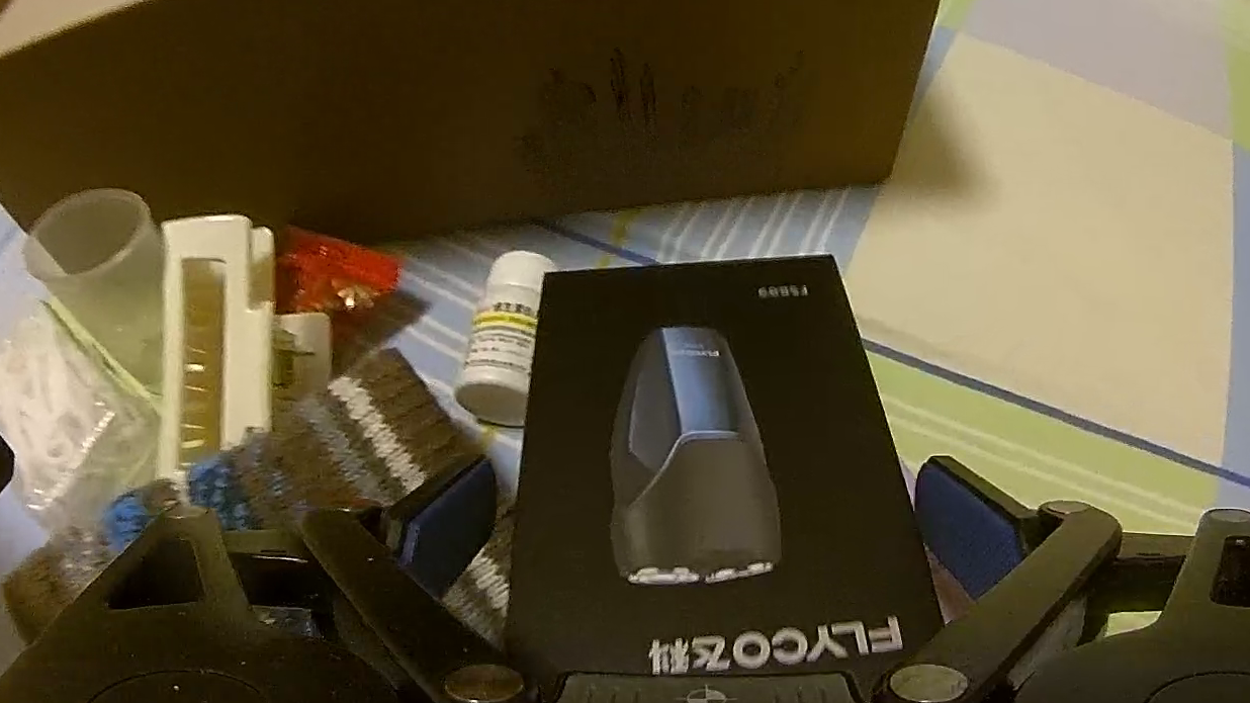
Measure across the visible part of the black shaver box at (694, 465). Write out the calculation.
True size ≈ 7.8 cm
Edges: (522, 459), (901, 473)
Size in the image = √((901 − 522)² + (473 − 459)²) = 379 px
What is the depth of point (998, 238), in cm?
25.7
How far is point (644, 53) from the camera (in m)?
0.204
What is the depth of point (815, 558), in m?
0.131
